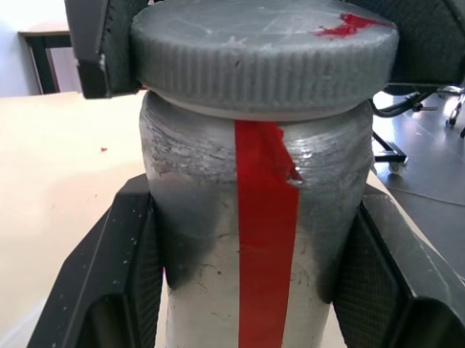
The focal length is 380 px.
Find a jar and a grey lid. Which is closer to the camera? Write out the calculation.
Jar: pixel (196, 319), depth: about 7.9 cm
Grey lid: pixel (264, 52), depth: about 5.4 cm
Compare the depths: 5.4 < 7.9
Answer: grey lid
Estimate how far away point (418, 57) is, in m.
0.062
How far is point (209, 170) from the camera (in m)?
0.061
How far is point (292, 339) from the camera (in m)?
0.080
